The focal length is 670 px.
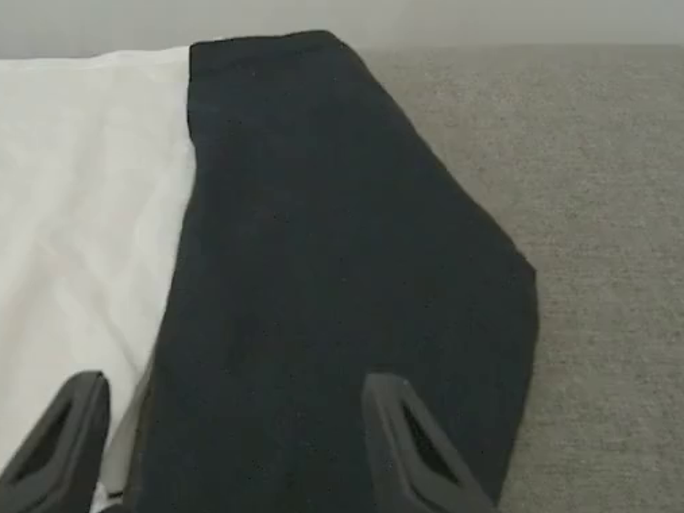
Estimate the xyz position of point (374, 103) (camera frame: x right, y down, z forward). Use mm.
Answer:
(12, -64, 292)

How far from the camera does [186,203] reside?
0.804 ft

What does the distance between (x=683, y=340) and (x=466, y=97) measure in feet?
0.527

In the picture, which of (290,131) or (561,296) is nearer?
(561,296)

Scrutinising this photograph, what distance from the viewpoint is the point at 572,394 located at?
0.198m

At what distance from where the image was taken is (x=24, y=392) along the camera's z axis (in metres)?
0.176

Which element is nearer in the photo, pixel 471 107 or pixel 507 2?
pixel 471 107

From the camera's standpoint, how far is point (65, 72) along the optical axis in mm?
342

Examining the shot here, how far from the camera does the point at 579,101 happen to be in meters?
0.337

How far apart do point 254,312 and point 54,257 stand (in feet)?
0.250

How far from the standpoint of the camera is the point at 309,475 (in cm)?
15.8

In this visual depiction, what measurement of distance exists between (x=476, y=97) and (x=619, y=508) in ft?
0.697

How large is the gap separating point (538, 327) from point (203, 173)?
0.131 meters

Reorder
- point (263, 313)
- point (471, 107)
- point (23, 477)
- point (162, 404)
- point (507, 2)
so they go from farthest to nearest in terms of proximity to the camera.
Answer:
point (507, 2) > point (471, 107) > point (263, 313) > point (162, 404) > point (23, 477)

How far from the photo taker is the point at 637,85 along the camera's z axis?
35.7 centimetres

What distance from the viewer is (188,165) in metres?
0.267

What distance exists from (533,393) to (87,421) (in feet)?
0.459

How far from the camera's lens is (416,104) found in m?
0.325

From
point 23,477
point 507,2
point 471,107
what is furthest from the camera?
point 507,2

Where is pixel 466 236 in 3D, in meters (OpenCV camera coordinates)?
(0.040, -0.006, 0.229)

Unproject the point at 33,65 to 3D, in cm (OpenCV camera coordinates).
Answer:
(-16.7, -10.4, 34.9)

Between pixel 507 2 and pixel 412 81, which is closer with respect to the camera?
pixel 412 81
